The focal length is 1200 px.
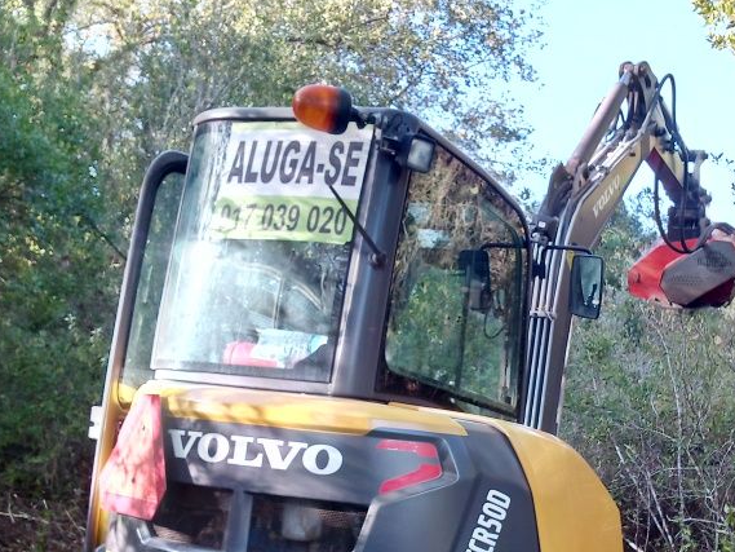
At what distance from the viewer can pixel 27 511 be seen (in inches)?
332

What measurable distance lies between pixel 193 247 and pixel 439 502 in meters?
1.21

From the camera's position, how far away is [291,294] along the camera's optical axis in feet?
12.1

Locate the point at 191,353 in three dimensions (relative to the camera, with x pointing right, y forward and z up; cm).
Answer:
(-54, 380, -24)

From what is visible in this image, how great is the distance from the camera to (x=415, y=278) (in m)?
3.76

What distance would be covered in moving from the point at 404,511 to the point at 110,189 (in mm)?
8667

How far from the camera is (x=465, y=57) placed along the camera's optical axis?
671 inches

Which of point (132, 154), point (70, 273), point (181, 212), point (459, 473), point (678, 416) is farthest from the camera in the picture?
point (132, 154)

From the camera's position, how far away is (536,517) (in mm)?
3360

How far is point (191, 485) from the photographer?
139 inches

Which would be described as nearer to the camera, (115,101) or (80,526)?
(80,526)

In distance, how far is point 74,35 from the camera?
1580 cm

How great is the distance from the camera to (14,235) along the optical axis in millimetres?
9100

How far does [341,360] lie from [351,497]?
437 mm

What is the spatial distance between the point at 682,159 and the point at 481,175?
114 inches

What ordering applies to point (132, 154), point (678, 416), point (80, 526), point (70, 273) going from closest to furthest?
1. point (678, 416)
2. point (80, 526)
3. point (70, 273)
4. point (132, 154)

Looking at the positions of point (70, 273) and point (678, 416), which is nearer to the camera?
point (678, 416)

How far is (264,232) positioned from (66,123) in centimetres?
631

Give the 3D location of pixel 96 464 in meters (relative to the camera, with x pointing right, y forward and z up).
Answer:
(-0.92, 4.19, -0.65)

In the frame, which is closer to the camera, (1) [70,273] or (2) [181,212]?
(2) [181,212]

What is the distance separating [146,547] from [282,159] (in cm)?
123

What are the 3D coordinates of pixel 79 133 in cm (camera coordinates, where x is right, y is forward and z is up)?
(-223, 982, 109)

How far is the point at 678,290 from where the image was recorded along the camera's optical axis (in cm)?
534
